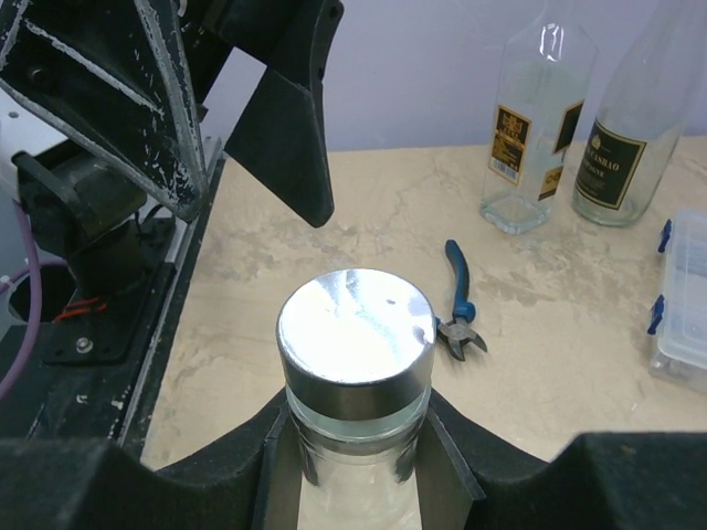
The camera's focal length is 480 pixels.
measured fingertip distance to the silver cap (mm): 56
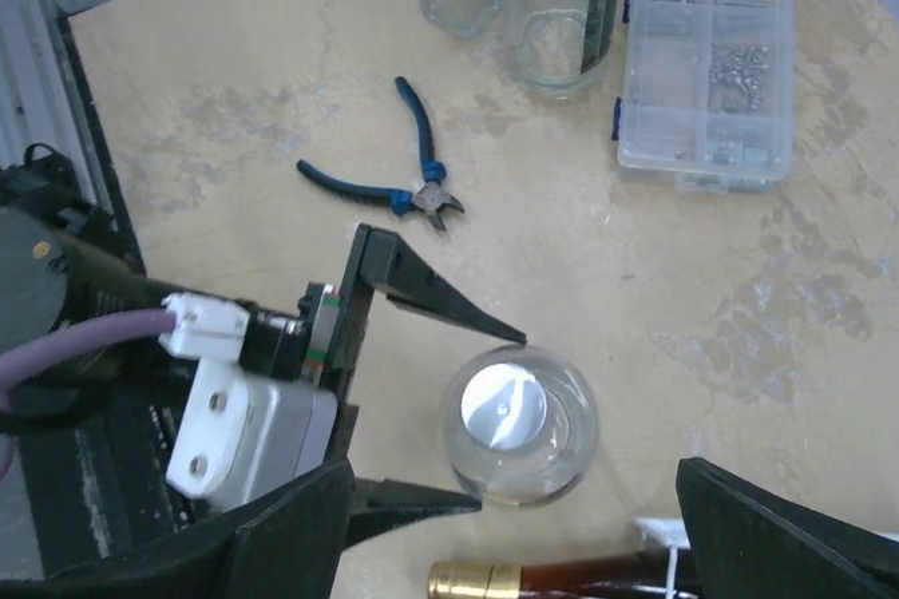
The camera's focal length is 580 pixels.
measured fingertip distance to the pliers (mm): 374
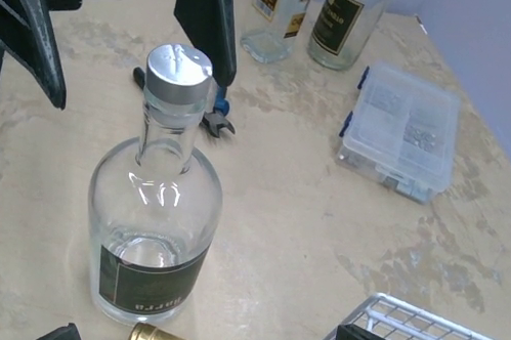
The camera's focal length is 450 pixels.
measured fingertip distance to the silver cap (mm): 139
